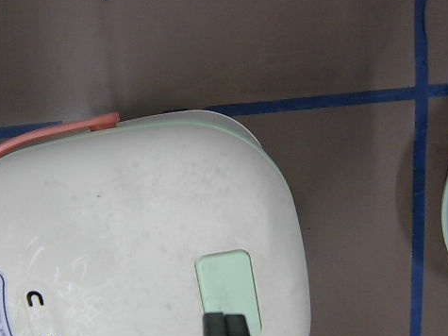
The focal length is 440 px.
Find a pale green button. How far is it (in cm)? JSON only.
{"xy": [225, 278], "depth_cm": 20.2}
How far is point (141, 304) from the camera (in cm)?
20.8
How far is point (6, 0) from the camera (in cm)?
36.2
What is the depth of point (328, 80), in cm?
35.5
